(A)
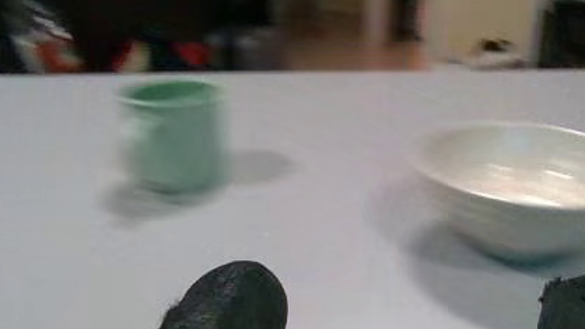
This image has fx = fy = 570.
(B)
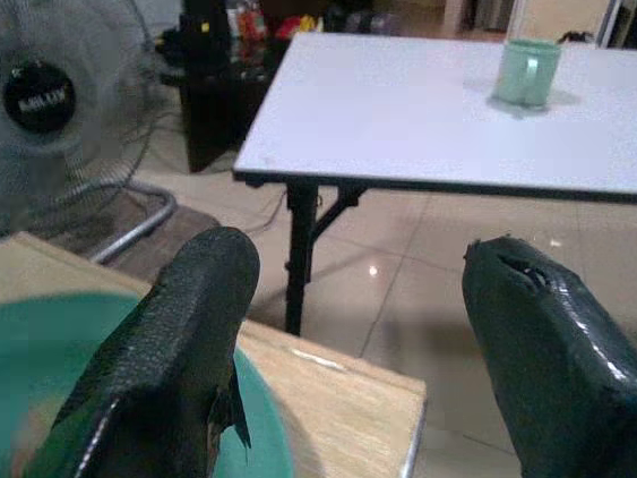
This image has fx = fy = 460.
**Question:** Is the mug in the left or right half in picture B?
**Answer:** right

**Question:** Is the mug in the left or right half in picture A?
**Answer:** left

